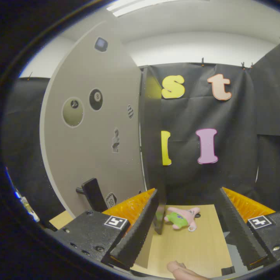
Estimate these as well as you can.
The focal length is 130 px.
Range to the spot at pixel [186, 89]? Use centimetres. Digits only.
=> 87.3
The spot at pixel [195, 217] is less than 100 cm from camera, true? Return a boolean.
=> True
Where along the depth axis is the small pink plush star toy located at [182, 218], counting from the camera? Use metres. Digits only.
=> 0.548
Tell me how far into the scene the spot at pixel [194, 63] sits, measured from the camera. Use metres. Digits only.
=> 0.822
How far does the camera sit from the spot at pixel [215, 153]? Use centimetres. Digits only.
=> 82.5
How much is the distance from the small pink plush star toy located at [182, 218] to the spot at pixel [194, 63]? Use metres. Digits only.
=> 1.292
